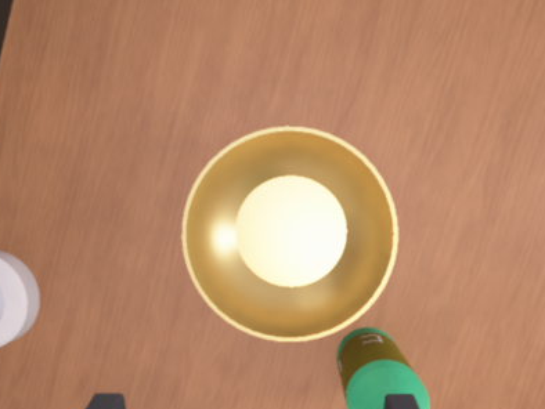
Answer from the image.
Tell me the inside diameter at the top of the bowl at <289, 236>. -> about 16 cm
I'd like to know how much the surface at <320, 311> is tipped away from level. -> about 56°
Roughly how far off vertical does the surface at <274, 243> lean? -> about 90°
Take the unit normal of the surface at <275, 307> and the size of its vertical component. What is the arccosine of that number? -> about 47°
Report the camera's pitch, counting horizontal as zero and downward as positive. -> about 86°
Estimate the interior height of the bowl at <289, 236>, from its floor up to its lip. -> about 5 cm
